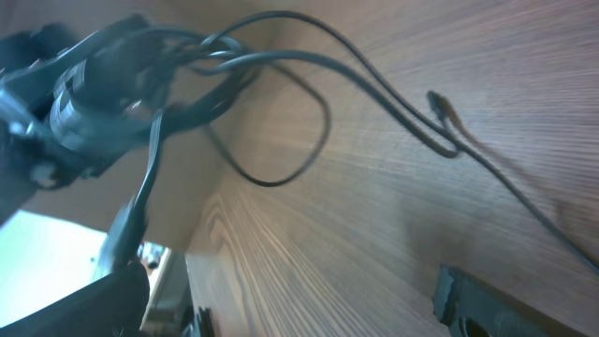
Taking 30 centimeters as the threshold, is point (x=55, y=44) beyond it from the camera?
no
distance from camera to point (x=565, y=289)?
Estimated at 15.0 centimeters.
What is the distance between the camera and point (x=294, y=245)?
It's 39.2 centimeters away.
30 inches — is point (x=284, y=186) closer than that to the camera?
yes
